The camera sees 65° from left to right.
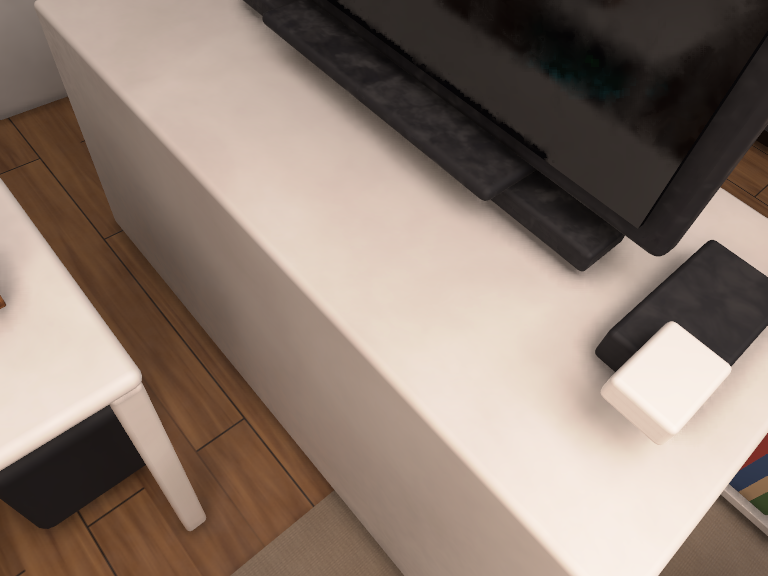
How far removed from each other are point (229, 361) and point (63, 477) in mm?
513

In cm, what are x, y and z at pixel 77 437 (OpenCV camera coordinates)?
(-60.1, 29.3, 119.0)

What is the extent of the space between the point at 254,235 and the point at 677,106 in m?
0.647

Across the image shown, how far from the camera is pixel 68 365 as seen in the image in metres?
0.831

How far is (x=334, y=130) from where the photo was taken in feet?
3.847

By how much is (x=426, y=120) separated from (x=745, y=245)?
2.034ft

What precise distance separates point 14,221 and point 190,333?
76.9 centimetres

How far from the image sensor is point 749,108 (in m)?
0.711

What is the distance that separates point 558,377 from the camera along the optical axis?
2.943 feet

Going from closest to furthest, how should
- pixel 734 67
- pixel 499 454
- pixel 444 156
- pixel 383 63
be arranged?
pixel 734 67 < pixel 499 454 < pixel 444 156 < pixel 383 63

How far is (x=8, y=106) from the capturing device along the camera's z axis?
2.109 metres

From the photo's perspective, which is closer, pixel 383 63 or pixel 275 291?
pixel 275 291

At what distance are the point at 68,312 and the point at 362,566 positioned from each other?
0.880m

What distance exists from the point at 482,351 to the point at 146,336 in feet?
3.655

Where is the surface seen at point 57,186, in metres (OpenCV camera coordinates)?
(-1.059, -0.329, 1.969)

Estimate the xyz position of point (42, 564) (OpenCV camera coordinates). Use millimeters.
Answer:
(-746, 604, 1325)

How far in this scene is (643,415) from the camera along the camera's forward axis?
0.755 metres

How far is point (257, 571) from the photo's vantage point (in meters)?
1.352

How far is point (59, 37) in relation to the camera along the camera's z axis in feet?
4.264

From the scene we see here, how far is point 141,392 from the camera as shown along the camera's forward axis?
2.862 ft

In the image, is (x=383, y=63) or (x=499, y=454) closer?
(x=499, y=454)

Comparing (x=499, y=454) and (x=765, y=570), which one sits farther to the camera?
(x=765, y=570)

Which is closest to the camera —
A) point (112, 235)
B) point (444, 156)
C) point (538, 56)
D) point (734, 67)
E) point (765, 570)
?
point (734, 67)
